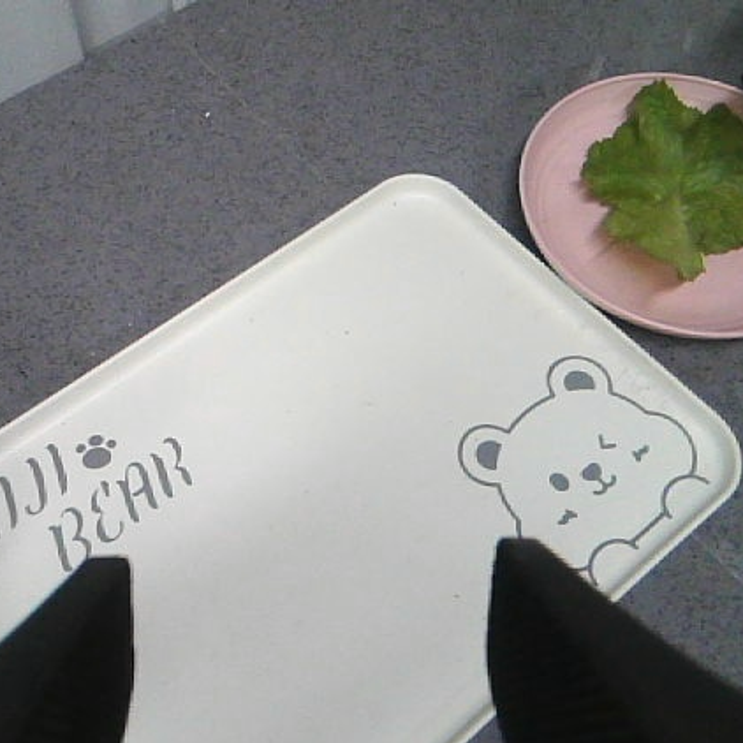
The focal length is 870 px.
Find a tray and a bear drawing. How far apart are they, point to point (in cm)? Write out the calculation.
Tray: at (308, 458), depth ≈ 46.5 cm
Bear drawing: at (590, 467), depth ≈ 46.4 cm
Gap in the image plane ≈ 15.0 cm
Depth gap = 46.5 - 46.4 = 0.1 cm
Distance = √(gap in the image plane² + depth gap²) = √(15.0² + 0.1²) = 15.0 cm
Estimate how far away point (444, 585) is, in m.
0.433
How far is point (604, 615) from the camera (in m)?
0.095
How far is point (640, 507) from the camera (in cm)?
45.4
